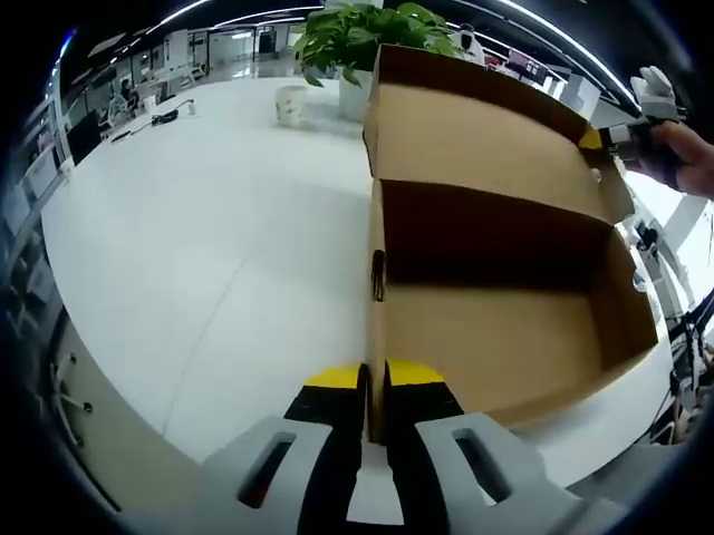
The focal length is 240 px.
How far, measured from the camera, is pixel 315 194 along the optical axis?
285mm

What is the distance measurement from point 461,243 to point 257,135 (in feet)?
1.380

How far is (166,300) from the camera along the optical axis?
0.543ft

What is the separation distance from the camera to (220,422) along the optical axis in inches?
4.63

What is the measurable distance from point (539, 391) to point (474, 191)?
18.9 centimetres

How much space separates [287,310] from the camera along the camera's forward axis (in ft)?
0.614

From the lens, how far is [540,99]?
16.7 centimetres

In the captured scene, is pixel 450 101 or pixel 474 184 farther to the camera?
pixel 450 101

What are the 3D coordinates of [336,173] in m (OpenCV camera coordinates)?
(-0.044, -0.123, 0.321)

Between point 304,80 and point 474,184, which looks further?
point 304,80

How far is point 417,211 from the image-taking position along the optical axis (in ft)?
0.573

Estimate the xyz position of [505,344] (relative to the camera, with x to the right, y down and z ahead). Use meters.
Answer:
(0.127, 0.079, 0.179)

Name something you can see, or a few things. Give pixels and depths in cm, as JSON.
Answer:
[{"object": "table", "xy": [201, 234], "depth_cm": 22.0}, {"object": "hinged lid", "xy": [480, 139], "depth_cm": 17.0}, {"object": "brown cardboard shoe box", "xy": [502, 334], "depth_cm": 18.5}, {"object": "small white cup", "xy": [292, 103], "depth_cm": 37.8}]

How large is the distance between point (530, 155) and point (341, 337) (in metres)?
0.241

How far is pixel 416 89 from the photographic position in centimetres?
18.0

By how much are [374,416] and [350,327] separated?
0.105m

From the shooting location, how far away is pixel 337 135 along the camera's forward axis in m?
0.410

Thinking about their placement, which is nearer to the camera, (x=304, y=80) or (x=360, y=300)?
(x=360, y=300)
